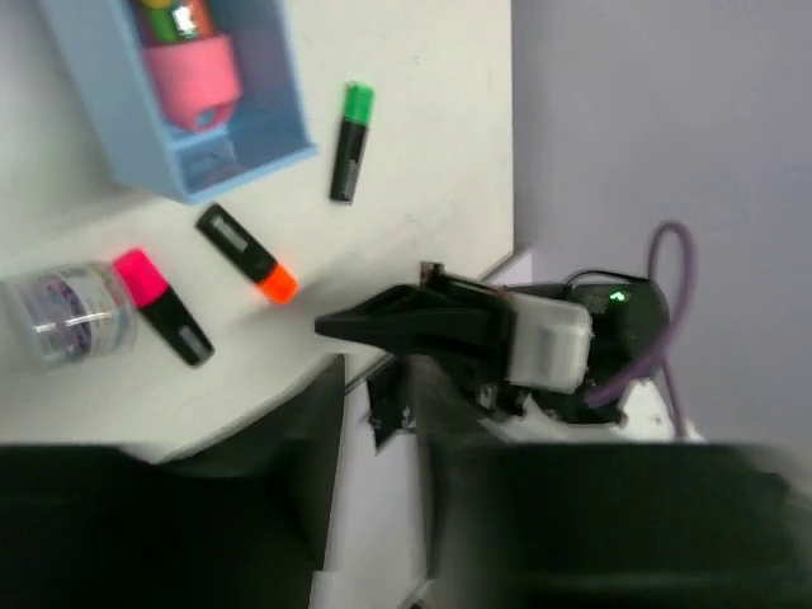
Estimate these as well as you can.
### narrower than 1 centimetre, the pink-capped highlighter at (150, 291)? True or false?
False

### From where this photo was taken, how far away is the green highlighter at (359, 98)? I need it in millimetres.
About 441 millimetres.

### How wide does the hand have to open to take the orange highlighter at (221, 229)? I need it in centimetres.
The orange highlighter at (221, 229): about 2.5 centimetres.

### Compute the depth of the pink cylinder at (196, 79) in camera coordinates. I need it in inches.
8.8 inches.

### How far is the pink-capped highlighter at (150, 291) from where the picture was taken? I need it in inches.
13.5 inches or so.

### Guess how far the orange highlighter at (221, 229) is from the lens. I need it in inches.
The depth is 14.8 inches.

